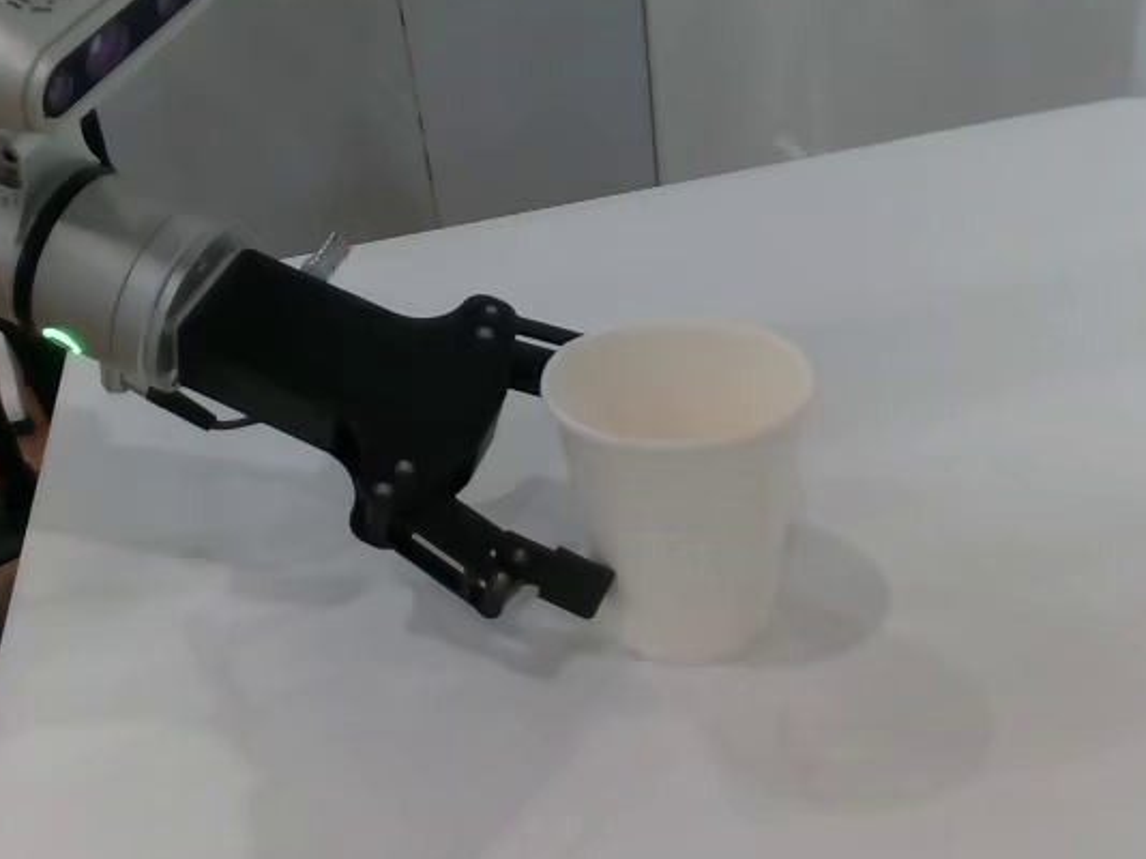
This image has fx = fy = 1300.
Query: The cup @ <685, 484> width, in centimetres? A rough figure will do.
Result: approx. 6 centimetres
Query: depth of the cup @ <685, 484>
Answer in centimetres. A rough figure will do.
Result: approx. 34 centimetres
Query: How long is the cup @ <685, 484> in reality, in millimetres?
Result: approx. 100 millimetres
